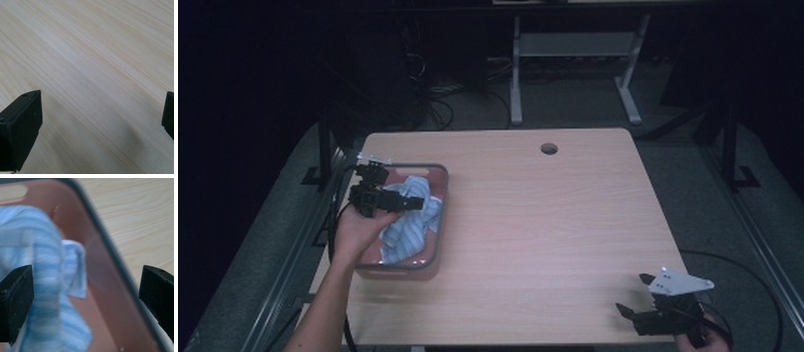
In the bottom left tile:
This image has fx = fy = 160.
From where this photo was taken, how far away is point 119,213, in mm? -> The depth is 311 millimeters.
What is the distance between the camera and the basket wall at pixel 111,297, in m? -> 0.21 meters from the camera.
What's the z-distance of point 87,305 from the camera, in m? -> Approximately 0.23 meters.
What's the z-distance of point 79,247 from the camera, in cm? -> Point 79,247 sits about 21 centimeters away.
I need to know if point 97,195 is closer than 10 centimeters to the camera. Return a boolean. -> False
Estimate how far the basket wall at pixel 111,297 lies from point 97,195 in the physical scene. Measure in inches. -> Straight line: 8 inches.
